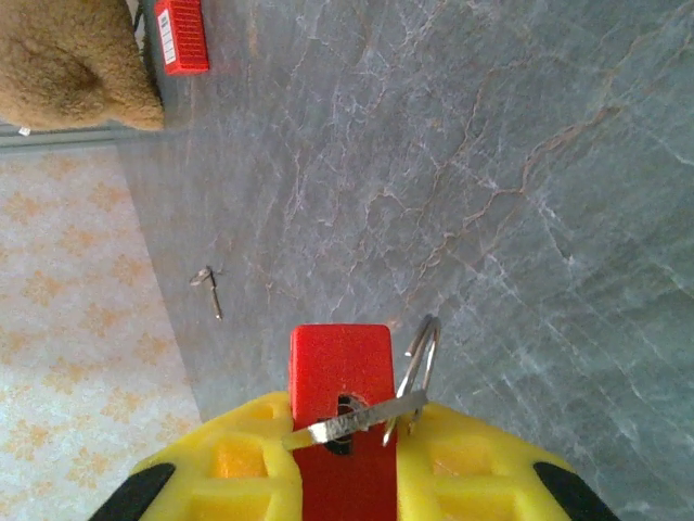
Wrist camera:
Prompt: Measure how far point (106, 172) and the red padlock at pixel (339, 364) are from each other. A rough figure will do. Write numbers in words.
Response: Eighty-four centimetres

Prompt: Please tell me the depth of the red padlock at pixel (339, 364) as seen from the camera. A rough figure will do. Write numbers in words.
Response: Eight centimetres

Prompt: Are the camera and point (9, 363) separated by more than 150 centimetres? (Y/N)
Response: N

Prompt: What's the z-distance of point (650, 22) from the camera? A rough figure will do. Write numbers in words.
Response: Nine centimetres

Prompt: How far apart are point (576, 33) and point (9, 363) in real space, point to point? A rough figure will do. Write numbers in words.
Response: Seventy-nine centimetres

